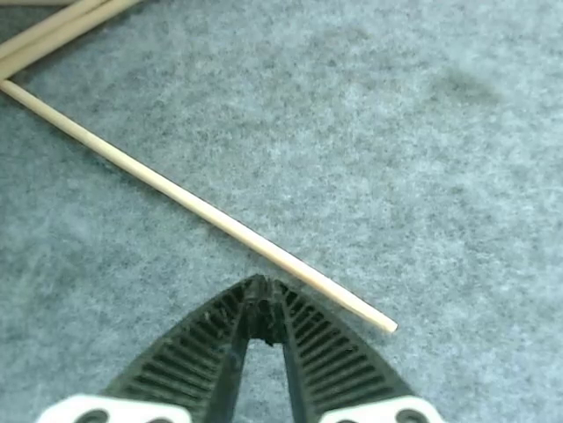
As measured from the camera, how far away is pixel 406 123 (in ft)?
0.537

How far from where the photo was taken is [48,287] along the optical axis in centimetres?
15.2

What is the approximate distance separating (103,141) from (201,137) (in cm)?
4.0

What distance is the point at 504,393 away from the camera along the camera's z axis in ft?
0.445

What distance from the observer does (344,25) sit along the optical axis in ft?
0.578

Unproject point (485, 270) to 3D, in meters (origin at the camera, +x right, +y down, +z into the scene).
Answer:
(0.071, 0.022, 0.147)

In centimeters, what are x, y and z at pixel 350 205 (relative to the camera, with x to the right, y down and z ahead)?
(2.3, -0.2, 15.6)

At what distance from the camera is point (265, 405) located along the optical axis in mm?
138

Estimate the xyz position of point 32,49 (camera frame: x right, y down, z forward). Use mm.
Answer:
(-116, -72, 177)

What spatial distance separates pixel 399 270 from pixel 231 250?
6.4 cm

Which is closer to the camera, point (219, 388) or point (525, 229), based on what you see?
point (219, 388)

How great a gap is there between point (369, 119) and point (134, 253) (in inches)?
4.27

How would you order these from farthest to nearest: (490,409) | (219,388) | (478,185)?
(478,185) > (490,409) > (219,388)

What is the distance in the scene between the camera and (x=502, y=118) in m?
0.162

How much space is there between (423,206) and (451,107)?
45mm

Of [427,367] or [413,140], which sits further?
[413,140]

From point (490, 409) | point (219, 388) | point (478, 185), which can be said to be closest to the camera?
point (219, 388)

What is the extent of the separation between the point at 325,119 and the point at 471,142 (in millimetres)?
59

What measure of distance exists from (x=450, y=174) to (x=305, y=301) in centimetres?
8.5

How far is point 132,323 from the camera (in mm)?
148

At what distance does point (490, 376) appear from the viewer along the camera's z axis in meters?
0.137

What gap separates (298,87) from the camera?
0.170 meters

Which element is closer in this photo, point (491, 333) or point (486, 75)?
point (491, 333)
